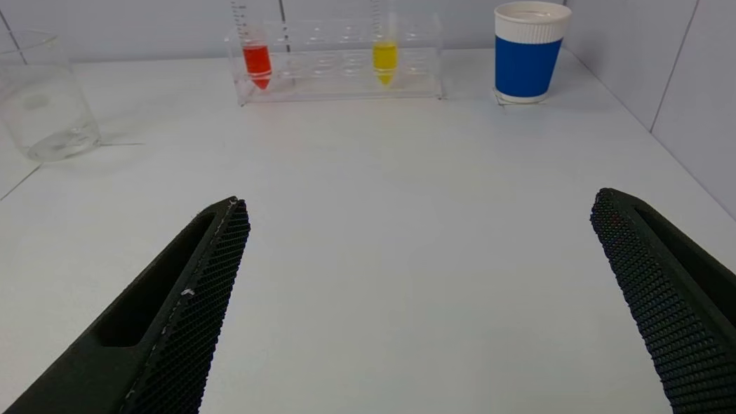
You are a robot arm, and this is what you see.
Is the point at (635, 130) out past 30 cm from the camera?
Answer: yes
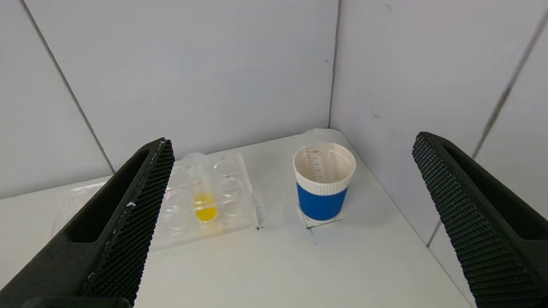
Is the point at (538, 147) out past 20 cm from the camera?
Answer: yes
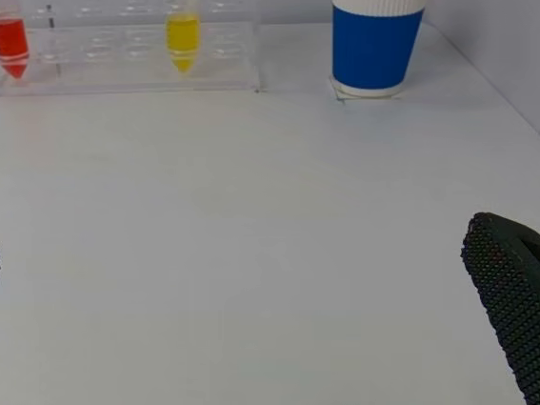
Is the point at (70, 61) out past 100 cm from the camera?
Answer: no
